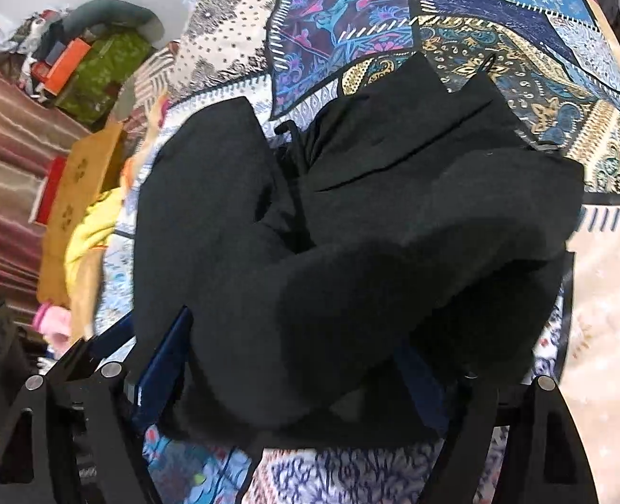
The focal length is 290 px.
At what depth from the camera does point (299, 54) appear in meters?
0.284

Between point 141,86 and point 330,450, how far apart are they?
1023 millimetres

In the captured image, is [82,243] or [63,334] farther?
[63,334]

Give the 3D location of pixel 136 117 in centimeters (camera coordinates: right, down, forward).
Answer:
(-51.6, -40.2, 70.2)

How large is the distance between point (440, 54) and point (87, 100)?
1569 mm

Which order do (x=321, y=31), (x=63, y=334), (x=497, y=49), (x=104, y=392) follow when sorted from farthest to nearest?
(x=63, y=334) → (x=321, y=31) → (x=497, y=49) → (x=104, y=392)

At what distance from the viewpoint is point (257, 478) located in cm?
15.8

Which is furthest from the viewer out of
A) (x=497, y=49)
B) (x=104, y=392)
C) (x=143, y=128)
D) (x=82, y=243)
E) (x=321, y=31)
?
(x=143, y=128)

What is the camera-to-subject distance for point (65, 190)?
602 millimetres

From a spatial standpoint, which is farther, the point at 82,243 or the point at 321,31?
the point at 82,243

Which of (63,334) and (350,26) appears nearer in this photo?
(350,26)

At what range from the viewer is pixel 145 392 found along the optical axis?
2.49 inches

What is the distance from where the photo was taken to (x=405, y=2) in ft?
0.638

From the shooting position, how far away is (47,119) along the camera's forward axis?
3.204ft

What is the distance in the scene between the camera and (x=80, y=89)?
904 millimetres

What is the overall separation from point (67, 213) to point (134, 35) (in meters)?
1.147

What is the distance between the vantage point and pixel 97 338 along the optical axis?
0.183m

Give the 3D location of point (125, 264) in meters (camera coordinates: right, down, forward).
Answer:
(-0.256, 0.021, 0.352)

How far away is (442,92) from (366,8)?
155mm

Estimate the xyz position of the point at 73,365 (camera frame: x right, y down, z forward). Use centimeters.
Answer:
(-17.0, 8.8, 15.1)

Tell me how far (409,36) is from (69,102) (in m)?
1.616

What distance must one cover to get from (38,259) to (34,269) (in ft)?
0.229

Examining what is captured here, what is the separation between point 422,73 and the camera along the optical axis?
0.157 metres
